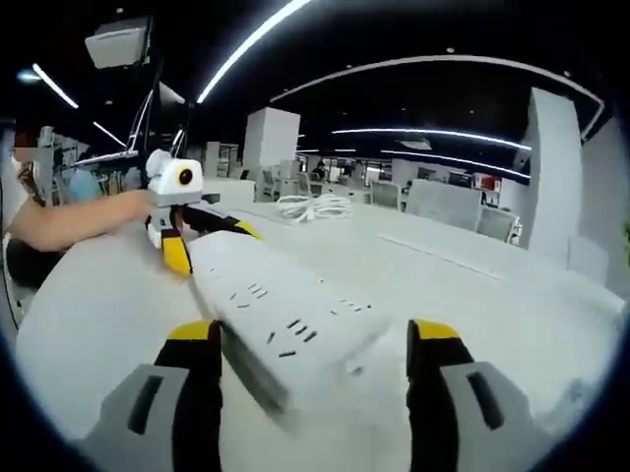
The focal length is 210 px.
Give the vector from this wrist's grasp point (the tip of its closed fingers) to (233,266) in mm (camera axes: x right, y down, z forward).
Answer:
(-80, -27, 39)

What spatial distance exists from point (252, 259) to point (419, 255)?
0.978ft

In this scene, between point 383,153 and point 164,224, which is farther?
point 383,153

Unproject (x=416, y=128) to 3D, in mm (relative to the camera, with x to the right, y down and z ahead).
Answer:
(2289, -2368, 3802)

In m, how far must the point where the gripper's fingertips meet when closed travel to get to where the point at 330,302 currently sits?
0.015

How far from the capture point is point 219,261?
17.5 centimetres

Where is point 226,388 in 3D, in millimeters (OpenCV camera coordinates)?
(-47, 84, 82)

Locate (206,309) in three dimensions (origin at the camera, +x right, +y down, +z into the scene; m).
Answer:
(-0.087, 0.060, 0.143)

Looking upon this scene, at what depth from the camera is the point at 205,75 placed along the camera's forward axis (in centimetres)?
255.0

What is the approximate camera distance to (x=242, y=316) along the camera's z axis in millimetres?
113

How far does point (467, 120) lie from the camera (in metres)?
2.768

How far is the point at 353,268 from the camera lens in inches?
10.07

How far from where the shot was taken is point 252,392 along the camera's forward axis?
84mm

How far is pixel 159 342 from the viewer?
0.312 ft

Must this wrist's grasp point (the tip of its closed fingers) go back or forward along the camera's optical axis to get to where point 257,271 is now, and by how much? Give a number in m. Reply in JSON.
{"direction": "forward", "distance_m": 0.032}

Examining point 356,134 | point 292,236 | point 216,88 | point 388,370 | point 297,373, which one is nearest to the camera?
point 297,373

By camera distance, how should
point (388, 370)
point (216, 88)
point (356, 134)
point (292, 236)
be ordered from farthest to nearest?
point (356, 134) > point (216, 88) > point (292, 236) > point (388, 370)

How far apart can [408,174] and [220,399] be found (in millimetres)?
5246

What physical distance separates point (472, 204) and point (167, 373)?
1.271 metres

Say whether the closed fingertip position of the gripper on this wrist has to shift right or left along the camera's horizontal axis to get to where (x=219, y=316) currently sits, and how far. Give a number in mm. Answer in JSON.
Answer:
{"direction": "left", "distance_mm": 75}

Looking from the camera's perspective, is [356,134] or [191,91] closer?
[191,91]

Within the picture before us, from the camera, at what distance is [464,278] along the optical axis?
0.829ft

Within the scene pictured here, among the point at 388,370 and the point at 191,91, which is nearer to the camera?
the point at 388,370

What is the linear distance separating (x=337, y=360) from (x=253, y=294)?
0.239ft

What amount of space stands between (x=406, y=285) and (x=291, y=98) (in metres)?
4.842

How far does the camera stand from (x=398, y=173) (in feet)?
15.288

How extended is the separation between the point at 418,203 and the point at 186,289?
1.262 meters
